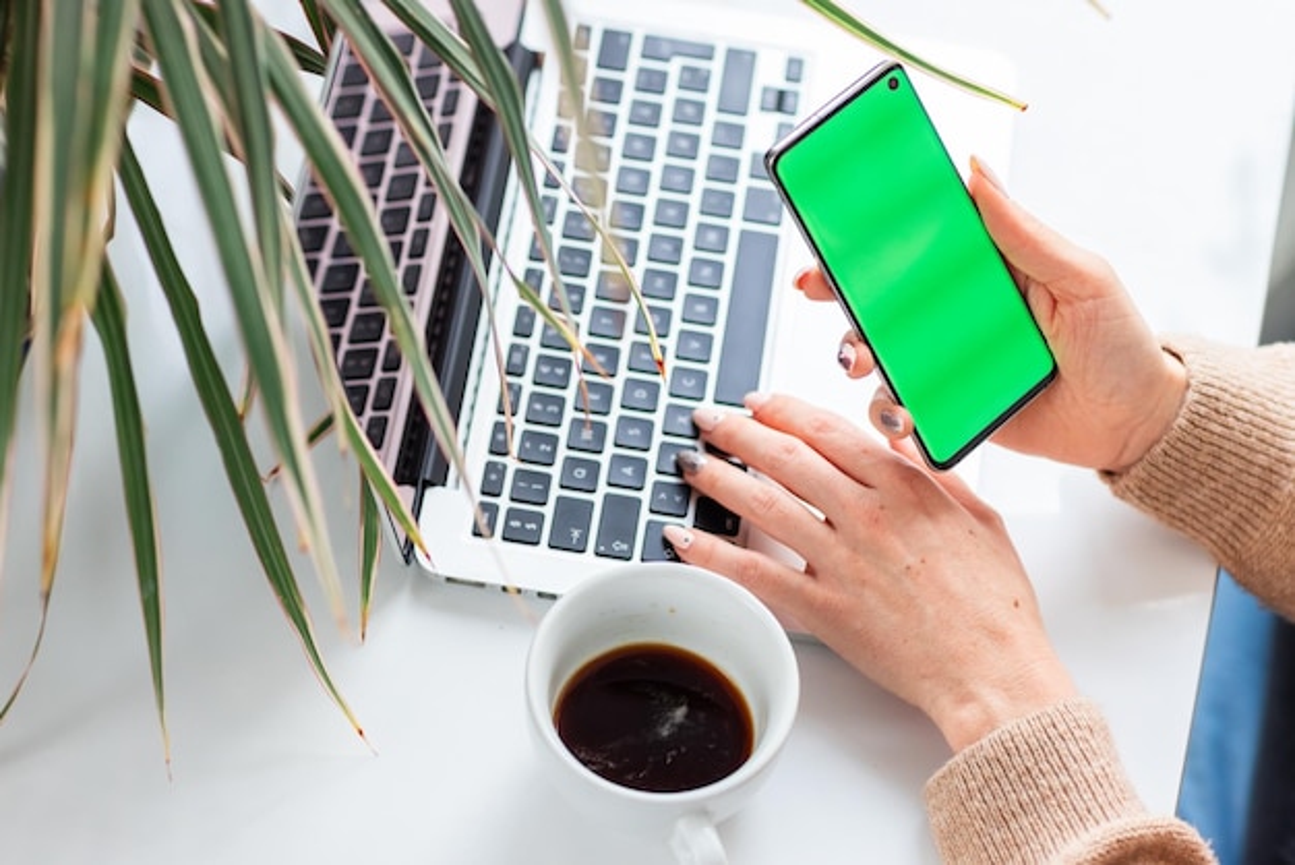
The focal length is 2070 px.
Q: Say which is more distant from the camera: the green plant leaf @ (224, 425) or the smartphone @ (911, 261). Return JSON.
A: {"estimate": "smartphone"}
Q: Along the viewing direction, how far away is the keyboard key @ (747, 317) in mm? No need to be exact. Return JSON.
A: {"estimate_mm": 972}
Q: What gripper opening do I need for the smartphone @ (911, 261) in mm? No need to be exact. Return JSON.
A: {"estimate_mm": 68}
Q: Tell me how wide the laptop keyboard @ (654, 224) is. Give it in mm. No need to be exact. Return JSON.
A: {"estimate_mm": 245}
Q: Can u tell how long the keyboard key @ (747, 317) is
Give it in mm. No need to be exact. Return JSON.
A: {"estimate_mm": 82}
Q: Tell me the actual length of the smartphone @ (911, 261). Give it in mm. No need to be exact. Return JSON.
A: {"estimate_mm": 157}
